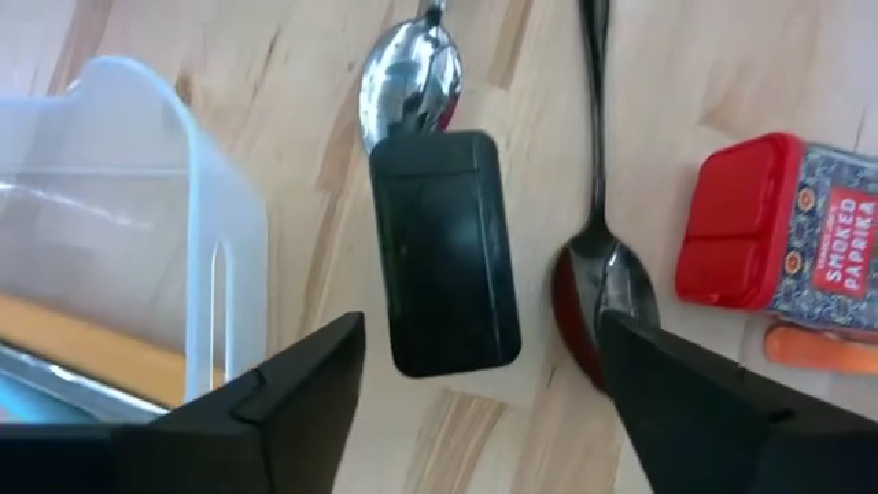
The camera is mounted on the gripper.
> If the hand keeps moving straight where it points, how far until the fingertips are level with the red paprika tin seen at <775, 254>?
approximately 4.4 cm
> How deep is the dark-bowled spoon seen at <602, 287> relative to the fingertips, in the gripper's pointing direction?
approximately 5.7 cm
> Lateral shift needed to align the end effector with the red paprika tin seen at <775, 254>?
10.3 cm to the right
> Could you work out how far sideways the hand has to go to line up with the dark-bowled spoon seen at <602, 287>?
5.0 cm to the right
